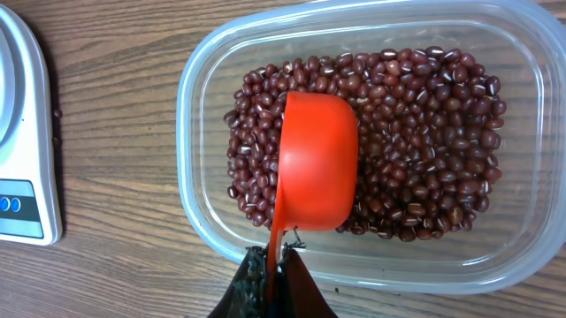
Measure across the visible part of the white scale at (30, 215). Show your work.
Physical size ≈ 18.8 cm
Opposite edges: (30, 32), (30, 243)
Size in the image = 243 - 32 = 211 px
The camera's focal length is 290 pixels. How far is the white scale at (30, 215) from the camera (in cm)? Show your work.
Depth = focal length · physical size / size in the image = 290 · 18.8 / 211 = 25.8 cm
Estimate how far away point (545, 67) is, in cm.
15.1
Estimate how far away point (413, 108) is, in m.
0.133
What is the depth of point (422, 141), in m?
0.132
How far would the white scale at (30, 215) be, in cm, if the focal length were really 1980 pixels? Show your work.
Depth = focal length · physical size / size in the image = 1980 · 18.8 / 211 = 176.4 cm
